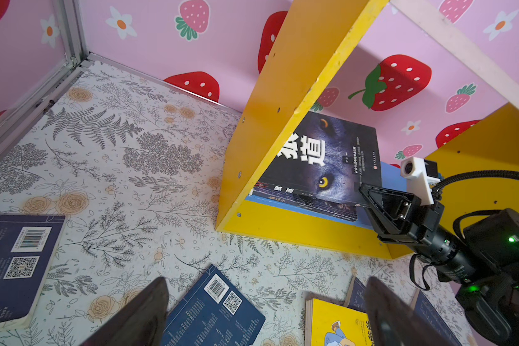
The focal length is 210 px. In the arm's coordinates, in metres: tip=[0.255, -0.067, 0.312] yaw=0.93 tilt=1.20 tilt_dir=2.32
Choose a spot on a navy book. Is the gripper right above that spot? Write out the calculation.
Navy book: at (215, 318)
Where the gripper would land: (177, 335)
Gap right in the picture ≈ 0.050 m
Gap up in the picture ≈ 0.023 m
Picture right, in the arm's axes = (cos(yaw), sin(yaw)) = (cos(0.93), sin(0.93)) = (0.598, 0.802)
Picture up, in the arm's axes = (-sin(yaw), cos(yaw)) = (-0.802, 0.598)
Move = gap right × picture right + gap up × picture up = 0.050 × (0.598, 0.802) + 0.023 × (-0.802, 0.598) = (0.011, 0.054) m
New position = tip + move = (0.255, -0.067) + (0.011, 0.054) = (0.266, -0.013) m
Distance to move = √(0.011² + 0.054²) = 0.055 m
Lined up (within 0.02 m)? 0.055 ≥ 0.02, so no
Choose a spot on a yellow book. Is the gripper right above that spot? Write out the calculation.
Yellow book: at (337, 325)
Where the gripper would land: (177, 335)
Gap right in the picture ≈ 0.283 m
Gap up in the picture ≈ 0.018 m
Picture right, in the arm's axes = (cos(yaw), sin(yaw)) = (cos(0.93), sin(0.93)) = (0.598, 0.802)
Picture up, in the arm's axes = (-sin(yaw), cos(yaw)) = (-0.802, 0.598)
Move = gap right × picture right + gap up × picture up = 0.283 × (0.598, 0.802) + 0.018 × (-0.802, 0.598) = (0.155, 0.238) m
New position = tip + move = (0.255, -0.067) + (0.155, 0.238) = (0.410, 0.171) m
Distance to move = √(0.155² + 0.238²) = 0.284 m
Lined up (within 0.02 m)? 0.284 ≥ 0.02, so no
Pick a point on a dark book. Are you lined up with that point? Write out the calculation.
Dark book: at (327, 158)
Where the gripper would land: (177, 335)
Gap right in the picture ≈ 0.157 m
Gap up in the picture ≈ 0.213 m
Picture right, in the arm's axes = (cos(yaw), sin(yaw)) = (cos(0.93), sin(0.93)) = (0.598, 0.802)
Picture up, in the arm's axes = (-sin(yaw), cos(yaw)) = (-0.802, 0.598)
Move = gap right × picture right + gap up × picture up = 0.157 × (0.598, 0.802) + 0.213 × (-0.802, 0.598) = (-0.077, 0.253) m
New position = tip + move = (0.255, -0.067) + (-0.077, 0.253) = (0.178, 0.186) m
Distance to move = √((-0.077)² + 0.253²) = 0.264 m
Lined up (within 0.02 m)? 0.264 ≥ 0.02, so no
